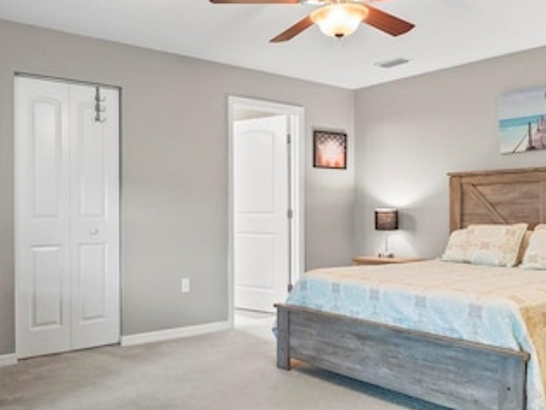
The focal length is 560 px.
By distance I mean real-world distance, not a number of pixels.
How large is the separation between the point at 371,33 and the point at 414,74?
4.95ft

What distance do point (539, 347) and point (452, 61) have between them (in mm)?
3213

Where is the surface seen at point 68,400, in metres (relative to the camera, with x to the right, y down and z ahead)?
(-1.16, 1.11, 3.02)

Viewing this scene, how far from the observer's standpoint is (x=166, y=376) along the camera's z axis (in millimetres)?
3527

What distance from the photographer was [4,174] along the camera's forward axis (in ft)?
12.6

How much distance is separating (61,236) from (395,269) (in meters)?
2.49

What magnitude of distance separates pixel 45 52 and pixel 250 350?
2722 mm

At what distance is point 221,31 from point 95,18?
92cm

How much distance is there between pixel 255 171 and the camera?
5975 mm

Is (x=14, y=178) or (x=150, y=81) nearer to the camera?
(x=14, y=178)

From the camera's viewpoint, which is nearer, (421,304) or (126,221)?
(421,304)

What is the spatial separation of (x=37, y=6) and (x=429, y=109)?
3671 millimetres

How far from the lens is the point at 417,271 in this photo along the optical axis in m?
3.97

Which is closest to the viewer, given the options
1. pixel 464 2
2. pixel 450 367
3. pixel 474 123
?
pixel 450 367

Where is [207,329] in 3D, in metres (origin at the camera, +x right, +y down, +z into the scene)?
(-0.59, 1.12, 4.90)

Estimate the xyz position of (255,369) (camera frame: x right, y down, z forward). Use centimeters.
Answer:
(-12, 112, 372)

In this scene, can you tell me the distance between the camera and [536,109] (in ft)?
15.9

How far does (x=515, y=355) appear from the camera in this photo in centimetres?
257

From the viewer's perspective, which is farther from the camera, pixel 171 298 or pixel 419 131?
pixel 419 131

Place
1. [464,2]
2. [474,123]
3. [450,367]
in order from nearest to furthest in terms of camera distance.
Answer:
[450,367] → [464,2] → [474,123]

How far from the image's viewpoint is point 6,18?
3.85 m

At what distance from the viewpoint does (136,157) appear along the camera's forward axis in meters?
4.52

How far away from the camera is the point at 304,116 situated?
18.9ft
